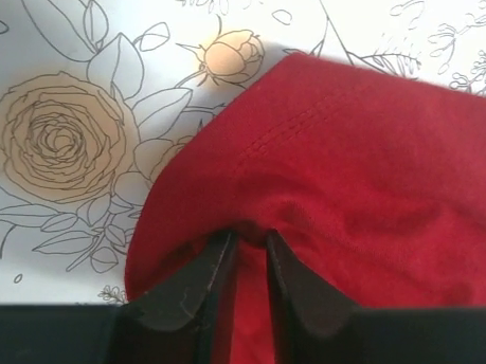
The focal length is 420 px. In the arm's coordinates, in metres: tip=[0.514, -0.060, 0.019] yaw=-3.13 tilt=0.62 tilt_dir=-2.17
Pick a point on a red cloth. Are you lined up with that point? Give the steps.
Red cloth: at (419, 194)
Going straight down, the gripper lands at: (248, 237)
Error right in the image ≈ 0.073 m
Error up in the image ≈ 0.007 m
Image right, in the arm's axes = (cos(yaw), sin(yaw)) = (cos(-3.13), sin(-3.13)) = (-1.000, -0.012)
Image up, in the arm's axes = (-sin(yaw), cos(yaw)) = (0.012, -1.000)
Move = error right × image right + error up × image up = 0.073 × (-1.000, -0.012) + 0.007 × (0.012, -1.000) = (-0.073, -0.008) m
Goal = tip + move = (0.514, -0.060) + (-0.073, -0.008) = (0.441, -0.068) m
Length of the move = √((-0.073)² + (-0.008)²) = 0.073 m
Lined up (within 0.02 m)? 0.073 ≥ 0.02, so no
